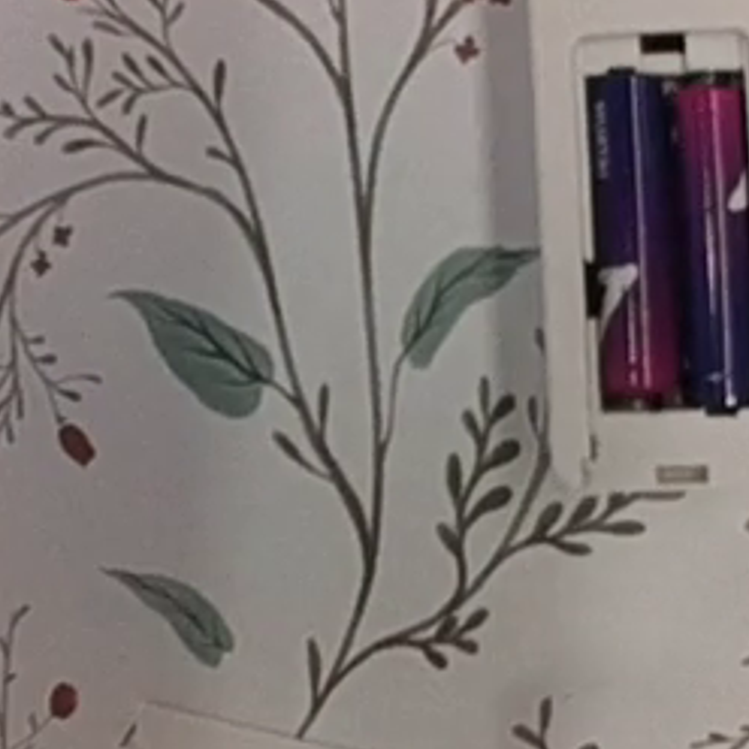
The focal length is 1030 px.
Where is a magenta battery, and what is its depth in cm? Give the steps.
Position in the image: (632, 161)
Endpoints: (631, 73), (641, 405)
Size in the image = sqrt((641 - 631)^2 + (405 - 73)^2) = 332 px
Actual size ≈ 4.4 cm
Depth = focal length * actual size / size in the image = 1030 * 4.4 / 332 = 13.7 cm
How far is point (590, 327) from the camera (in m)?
0.135
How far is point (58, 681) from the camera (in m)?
0.178
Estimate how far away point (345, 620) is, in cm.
16.7
